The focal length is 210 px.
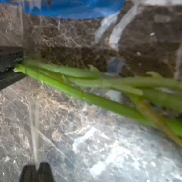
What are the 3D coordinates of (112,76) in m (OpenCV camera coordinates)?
(0.010, -0.008, 0.115)

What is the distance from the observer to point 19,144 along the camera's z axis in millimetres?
173

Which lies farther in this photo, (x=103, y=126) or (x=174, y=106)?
(x=103, y=126)

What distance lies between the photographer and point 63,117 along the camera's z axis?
141 mm

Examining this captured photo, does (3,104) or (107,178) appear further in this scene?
(3,104)

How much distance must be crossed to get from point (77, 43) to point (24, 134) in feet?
0.284

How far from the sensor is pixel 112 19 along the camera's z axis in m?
0.108

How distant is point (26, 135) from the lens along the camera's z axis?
0.165 m

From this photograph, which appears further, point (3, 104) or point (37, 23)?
point (3, 104)

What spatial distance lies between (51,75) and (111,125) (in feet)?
0.139

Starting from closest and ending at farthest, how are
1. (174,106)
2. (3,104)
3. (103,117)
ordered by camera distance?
1. (174,106)
2. (103,117)
3. (3,104)

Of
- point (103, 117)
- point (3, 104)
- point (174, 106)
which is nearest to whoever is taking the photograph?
point (174, 106)

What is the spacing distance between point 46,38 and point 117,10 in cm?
5.1

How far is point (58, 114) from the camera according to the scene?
142 mm

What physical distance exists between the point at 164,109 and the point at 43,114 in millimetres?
80

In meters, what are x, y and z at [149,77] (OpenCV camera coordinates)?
(0.025, -0.006, 0.103)

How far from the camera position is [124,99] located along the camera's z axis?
11.5cm

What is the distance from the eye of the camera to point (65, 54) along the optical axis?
0.127 metres

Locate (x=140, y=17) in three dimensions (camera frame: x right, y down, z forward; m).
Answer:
(0.022, -0.032, 0.102)

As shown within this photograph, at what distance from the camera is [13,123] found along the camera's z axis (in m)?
0.172

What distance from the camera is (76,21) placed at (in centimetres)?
11.8

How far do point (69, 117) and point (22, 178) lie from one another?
0.058 metres

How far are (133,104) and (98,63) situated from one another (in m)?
0.026
